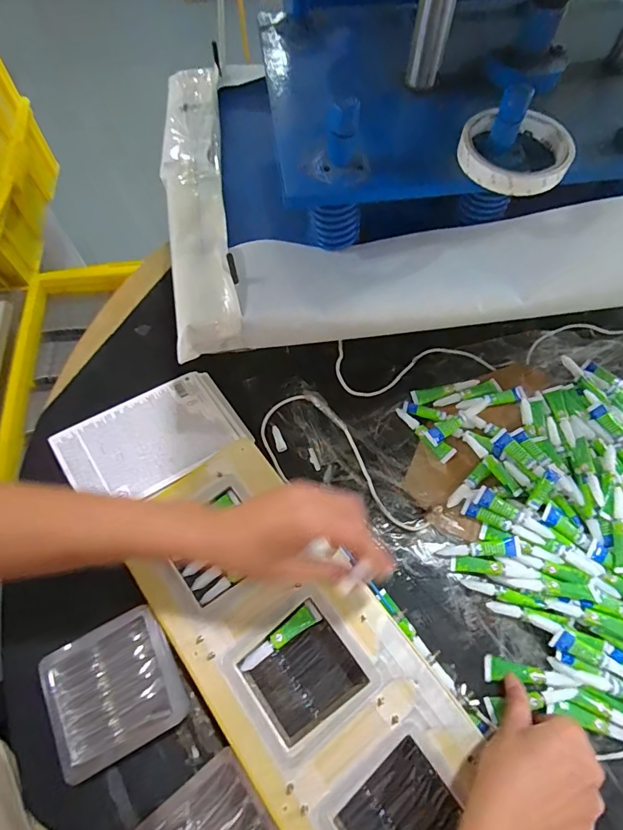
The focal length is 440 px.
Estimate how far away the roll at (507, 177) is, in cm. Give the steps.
Opposite edges: (456, 152), (575, 152)
Actual size ≈ 10.0 cm
Size in the image = 575 - 456 = 119 px
Distance from the camera = focal length × actual size / size in the image = 440 × 10.0 / 119 = 37.0 cm
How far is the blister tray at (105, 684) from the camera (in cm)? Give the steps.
Opposite edges: (51, 727), (175, 660)
Actual size ≈ 12.5 cm
Size in the image = √((175 - 51)² + (727 - 660)²) = 141 px
Distance from the camera = focal length × actual size / size in the image = 440 × 12.5 / 141 = 39.0 cm
